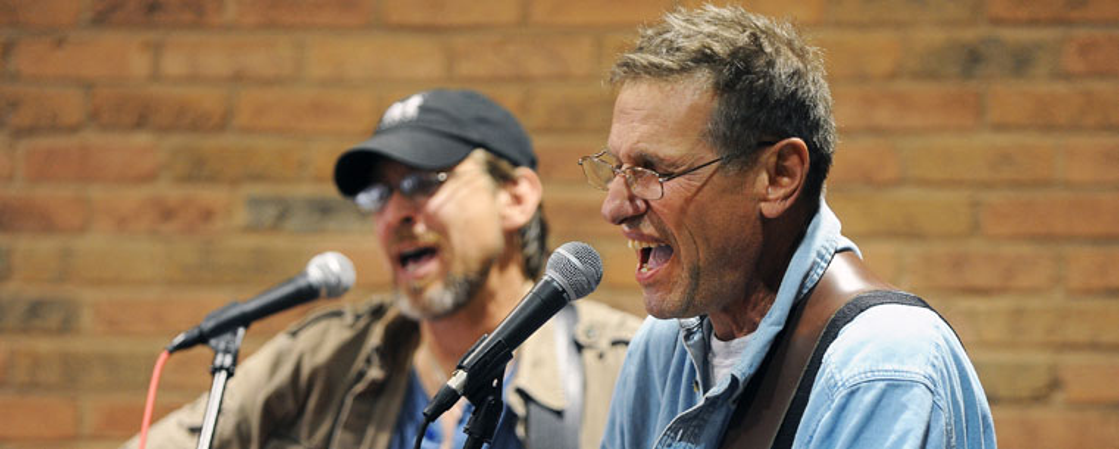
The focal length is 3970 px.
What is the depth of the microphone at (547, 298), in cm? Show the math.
Edges: (596, 250), (427, 419)
Actual size across the line of sight ≈ 26.6 cm
Size in pixels = √((596 − 427)² + (419 − 250)²) = 239 px
Distance from the camera = focal length × actual size ÷ size in pixels = 3970 × 26.6 ÷ 239 = 441.8 cm
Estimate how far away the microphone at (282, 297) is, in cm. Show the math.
Edges: (167, 345), (356, 276)
Actual size across the line of sight ≈ 24.5 cm
Size in pixels = √((356 − 167)² + (345 − 276)²) = 201 px
Distance from the camera = focal length × actual size ÷ size in pixels = 3970 × 24.5 ÷ 201 = 483.9 cm
